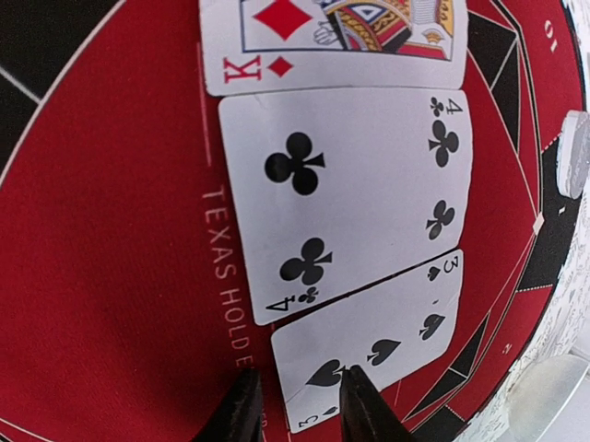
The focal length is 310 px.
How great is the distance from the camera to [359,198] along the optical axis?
3.44 inches

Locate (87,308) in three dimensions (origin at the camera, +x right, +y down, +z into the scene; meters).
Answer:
(-0.053, 0.023, 0.065)

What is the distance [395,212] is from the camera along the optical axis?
9.4 centimetres

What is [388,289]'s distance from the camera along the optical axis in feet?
0.340

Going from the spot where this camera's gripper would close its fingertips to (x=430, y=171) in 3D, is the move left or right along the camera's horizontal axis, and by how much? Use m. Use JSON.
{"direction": "right", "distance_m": 0.043}

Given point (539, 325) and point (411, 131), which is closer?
point (411, 131)

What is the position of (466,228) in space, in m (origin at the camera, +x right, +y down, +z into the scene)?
(0.070, 0.004, 0.116)

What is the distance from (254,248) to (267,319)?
2.3 cm

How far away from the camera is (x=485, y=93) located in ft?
0.329

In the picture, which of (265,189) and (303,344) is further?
(303,344)

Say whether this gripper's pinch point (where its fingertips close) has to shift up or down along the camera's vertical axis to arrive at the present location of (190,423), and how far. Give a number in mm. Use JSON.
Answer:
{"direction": "down", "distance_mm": 18}

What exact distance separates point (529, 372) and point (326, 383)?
299 mm

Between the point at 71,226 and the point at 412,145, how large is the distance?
0.312 ft

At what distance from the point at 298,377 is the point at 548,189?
0.173 m

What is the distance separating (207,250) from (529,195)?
16.0cm

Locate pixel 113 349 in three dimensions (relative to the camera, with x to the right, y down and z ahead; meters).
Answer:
(-0.050, 0.036, 0.071)

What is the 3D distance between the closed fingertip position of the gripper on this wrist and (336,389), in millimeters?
27

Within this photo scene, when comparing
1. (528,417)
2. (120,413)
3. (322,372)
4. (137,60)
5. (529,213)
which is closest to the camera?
(137,60)

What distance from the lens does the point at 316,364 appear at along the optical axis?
10.1 centimetres

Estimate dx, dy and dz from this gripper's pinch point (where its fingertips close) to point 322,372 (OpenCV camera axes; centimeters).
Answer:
(0.8, 0.3, 1.0)

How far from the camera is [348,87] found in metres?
0.076

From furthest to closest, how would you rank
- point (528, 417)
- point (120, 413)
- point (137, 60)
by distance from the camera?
point (528, 417) > point (120, 413) > point (137, 60)

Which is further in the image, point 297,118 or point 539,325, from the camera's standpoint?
point 539,325

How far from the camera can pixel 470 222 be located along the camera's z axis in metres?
0.116

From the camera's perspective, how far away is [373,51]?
76 millimetres

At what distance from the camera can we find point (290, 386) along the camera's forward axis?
100mm

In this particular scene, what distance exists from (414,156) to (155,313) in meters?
0.087
